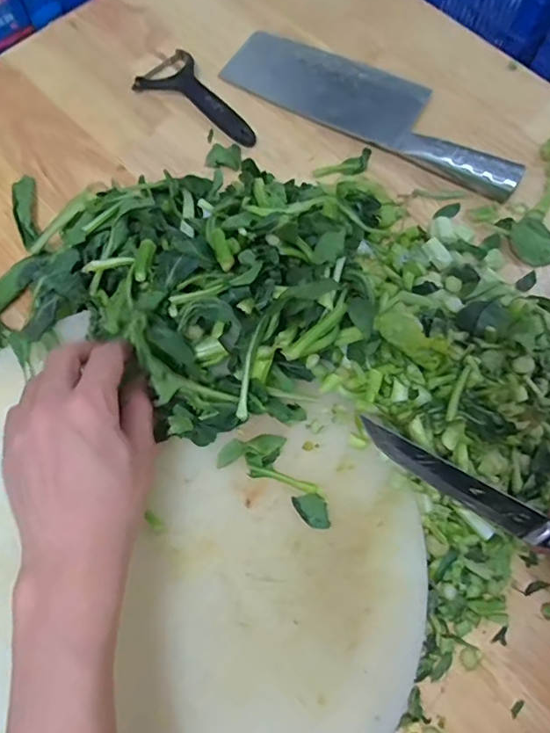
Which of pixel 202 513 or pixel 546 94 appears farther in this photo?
pixel 546 94

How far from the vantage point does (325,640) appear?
33.3cm

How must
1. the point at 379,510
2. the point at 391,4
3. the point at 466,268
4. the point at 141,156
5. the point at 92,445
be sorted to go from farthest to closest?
the point at 391,4
the point at 141,156
the point at 466,268
the point at 379,510
the point at 92,445

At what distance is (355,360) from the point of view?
393 mm

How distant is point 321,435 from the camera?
37.8 cm

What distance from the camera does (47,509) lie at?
0.289 meters

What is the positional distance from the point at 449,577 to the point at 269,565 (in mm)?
129

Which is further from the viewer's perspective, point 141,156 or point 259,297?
point 141,156

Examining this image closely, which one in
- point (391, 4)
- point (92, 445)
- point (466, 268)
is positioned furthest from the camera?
point (391, 4)

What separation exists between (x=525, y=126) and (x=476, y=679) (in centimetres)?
49.8

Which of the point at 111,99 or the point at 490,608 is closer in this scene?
the point at 490,608

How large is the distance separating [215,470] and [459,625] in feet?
0.658

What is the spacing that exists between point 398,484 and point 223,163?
333mm

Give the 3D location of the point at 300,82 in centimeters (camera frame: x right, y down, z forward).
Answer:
(2.7, -29.7, 55.4)

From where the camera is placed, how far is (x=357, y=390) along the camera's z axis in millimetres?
382

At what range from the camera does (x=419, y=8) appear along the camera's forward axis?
0.581 m

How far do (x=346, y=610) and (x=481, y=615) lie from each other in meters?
0.103

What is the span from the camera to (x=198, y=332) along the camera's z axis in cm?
38.6

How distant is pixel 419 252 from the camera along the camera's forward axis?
0.455 m

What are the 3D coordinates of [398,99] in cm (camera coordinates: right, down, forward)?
(12.4, -26.7, 53.0)

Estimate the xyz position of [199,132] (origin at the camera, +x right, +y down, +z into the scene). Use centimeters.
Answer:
(-7.5, -23.2, 52.6)

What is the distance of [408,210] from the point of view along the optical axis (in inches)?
19.32

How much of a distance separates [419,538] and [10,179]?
479 millimetres
